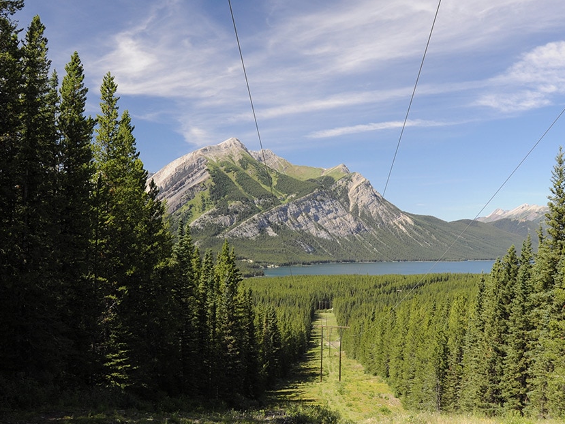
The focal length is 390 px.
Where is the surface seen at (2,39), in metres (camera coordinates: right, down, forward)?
(-12.12, -7.45, 18.28)

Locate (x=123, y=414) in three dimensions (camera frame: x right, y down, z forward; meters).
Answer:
(-6.86, 8.81, 17.09)

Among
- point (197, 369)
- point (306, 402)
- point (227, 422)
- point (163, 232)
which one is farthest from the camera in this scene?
point (306, 402)

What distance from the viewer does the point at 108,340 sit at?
24.1 meters

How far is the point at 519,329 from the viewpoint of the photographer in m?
34.4

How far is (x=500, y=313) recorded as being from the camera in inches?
1528

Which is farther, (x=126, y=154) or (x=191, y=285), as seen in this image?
(x=191, y=285)

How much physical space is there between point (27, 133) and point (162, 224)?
40.6 feet

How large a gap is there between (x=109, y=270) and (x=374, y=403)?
5421 cm

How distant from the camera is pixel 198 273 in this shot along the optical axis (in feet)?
165

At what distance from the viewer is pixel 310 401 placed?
189ft

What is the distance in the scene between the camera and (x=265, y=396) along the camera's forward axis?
56147 mm

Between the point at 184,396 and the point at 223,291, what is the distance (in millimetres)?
17554

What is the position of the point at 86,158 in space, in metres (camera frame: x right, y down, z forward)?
(-11.29, -3.04, 23.66)

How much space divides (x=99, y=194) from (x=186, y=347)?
1668 cm

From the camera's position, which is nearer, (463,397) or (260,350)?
(463,397)

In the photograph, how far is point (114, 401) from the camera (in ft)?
65.0

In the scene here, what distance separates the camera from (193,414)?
2006 centimetres

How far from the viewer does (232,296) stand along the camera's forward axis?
45.6m

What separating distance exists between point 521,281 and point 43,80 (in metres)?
40.0

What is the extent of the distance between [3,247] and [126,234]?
9519mm

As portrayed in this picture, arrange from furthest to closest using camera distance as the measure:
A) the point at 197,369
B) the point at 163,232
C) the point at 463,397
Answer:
the point at 463,397 > the point at 197,369 > the point at 163,232

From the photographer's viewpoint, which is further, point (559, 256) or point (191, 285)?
point (191, 285)
